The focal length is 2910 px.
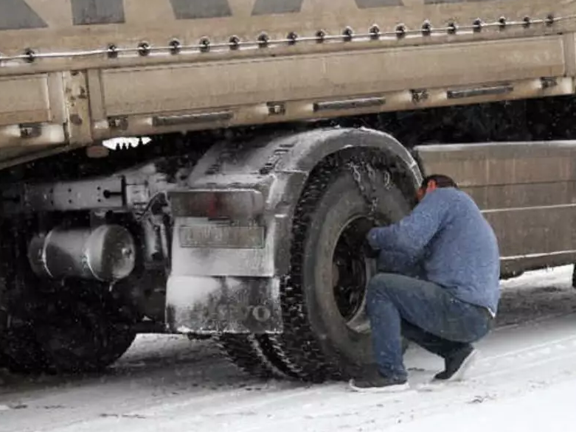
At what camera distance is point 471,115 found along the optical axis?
17.9 m

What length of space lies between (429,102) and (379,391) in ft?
7.85

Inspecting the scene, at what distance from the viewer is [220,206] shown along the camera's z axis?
575 inches

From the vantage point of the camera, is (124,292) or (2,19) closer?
(2,19)

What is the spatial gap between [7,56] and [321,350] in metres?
2.62

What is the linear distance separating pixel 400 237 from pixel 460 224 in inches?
12.5

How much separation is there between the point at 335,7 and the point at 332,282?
4.81 ft

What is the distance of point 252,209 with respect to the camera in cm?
1448

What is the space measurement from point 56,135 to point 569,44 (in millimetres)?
5153

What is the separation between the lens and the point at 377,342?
48.0ft

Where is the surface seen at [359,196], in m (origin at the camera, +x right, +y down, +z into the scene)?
(0.38, -0.10, 15.51)

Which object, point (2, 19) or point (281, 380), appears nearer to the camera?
point (2, 19)

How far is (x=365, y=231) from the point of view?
15657 mm

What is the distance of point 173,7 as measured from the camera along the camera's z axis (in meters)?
14.2

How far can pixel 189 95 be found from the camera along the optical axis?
14355 mm

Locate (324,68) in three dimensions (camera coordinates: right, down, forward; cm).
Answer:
(19, -78, 1534)

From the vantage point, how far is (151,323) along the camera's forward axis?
16.4 m

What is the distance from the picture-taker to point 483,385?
1464 cm

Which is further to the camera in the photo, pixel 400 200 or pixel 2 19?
pixel 400 200

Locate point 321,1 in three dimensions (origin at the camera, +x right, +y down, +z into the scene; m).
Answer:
(0.17, -1.13, 15.30)

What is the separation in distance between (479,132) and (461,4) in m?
1.57
